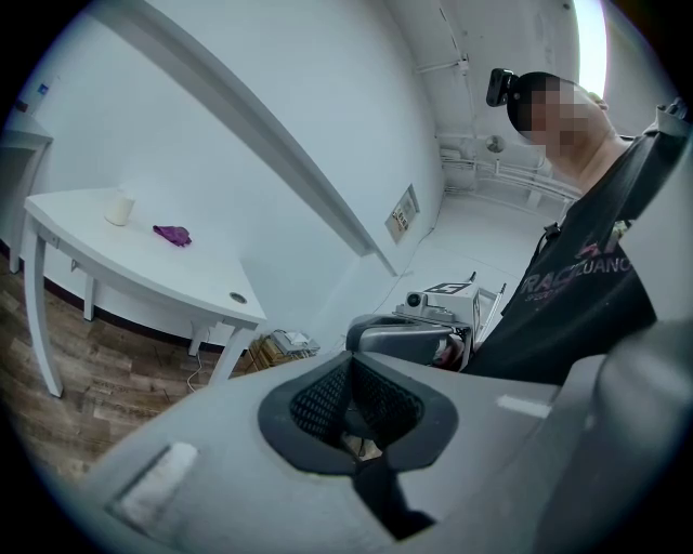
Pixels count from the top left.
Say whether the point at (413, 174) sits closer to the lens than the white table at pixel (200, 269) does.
Nope
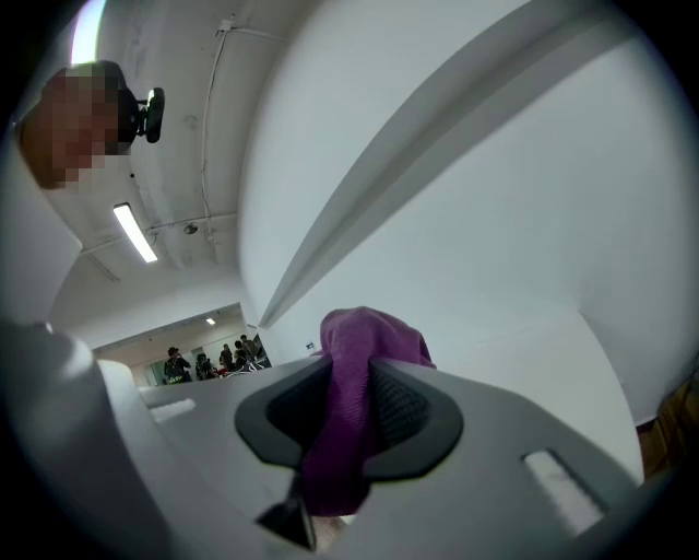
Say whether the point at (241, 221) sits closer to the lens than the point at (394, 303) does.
Nope
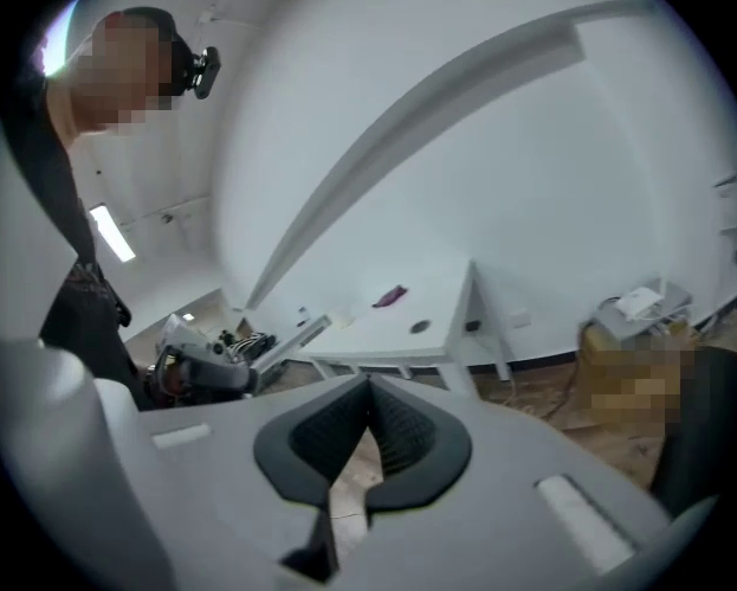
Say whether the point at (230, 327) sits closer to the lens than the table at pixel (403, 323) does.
Nope
